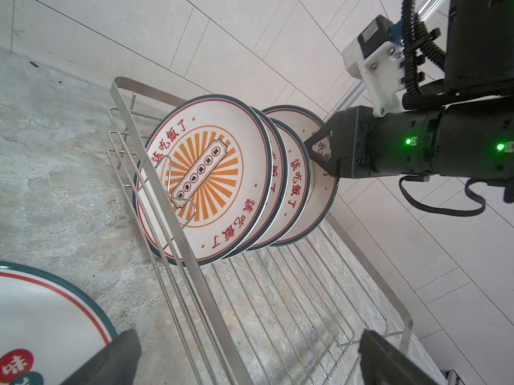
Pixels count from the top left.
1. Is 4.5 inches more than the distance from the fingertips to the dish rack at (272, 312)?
No
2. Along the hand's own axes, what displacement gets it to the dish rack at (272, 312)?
1.5 inches right; 7.4 inches down; 7.0 inches forward
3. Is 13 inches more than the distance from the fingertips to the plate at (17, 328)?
Yes
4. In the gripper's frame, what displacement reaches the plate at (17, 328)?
6.2 inches left; 2.1 inches down; 2.0 inches forward
